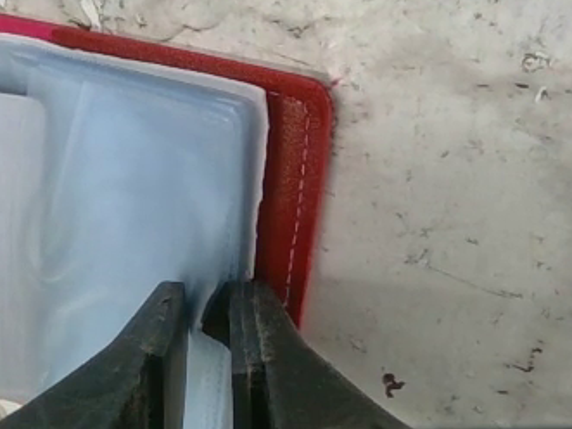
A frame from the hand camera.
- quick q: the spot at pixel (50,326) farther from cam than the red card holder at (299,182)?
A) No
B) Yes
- B
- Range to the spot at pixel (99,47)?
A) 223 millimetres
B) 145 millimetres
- B
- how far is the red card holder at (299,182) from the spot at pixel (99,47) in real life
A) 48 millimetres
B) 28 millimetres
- A
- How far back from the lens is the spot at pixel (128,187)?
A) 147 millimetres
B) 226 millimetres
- A
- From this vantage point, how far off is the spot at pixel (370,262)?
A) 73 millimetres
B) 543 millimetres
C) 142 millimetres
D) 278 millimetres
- C
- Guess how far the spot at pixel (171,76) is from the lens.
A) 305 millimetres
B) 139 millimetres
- B
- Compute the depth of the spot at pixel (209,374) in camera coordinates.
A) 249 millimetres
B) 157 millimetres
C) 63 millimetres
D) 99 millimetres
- B
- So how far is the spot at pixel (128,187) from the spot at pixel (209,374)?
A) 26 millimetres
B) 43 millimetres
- B
